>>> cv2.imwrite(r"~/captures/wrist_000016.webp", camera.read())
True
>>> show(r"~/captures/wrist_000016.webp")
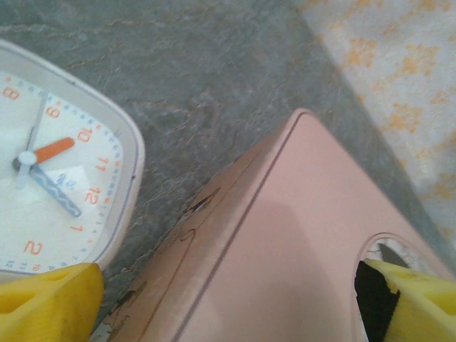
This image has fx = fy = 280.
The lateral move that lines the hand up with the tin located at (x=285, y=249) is 2.1 cm right.
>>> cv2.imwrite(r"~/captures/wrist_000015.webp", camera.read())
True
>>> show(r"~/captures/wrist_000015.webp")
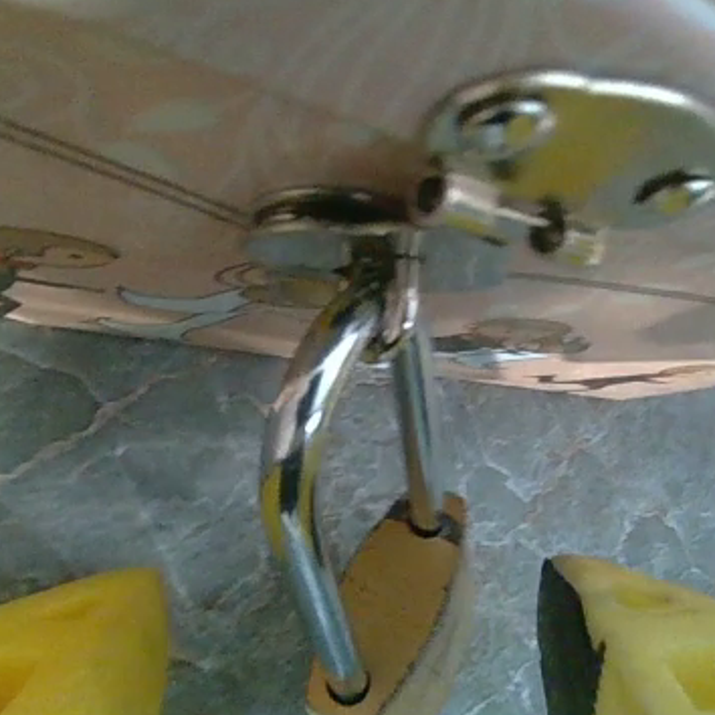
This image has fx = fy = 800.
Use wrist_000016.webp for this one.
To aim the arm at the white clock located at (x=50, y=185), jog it 7.2 cm left and 1.8 cm up.
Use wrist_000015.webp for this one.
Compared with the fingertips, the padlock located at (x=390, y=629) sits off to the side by 0.4 cm right.
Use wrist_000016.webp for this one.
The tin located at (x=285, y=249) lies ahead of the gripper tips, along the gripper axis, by 1.1 cm.
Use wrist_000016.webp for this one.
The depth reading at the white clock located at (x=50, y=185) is 11.2 cm.
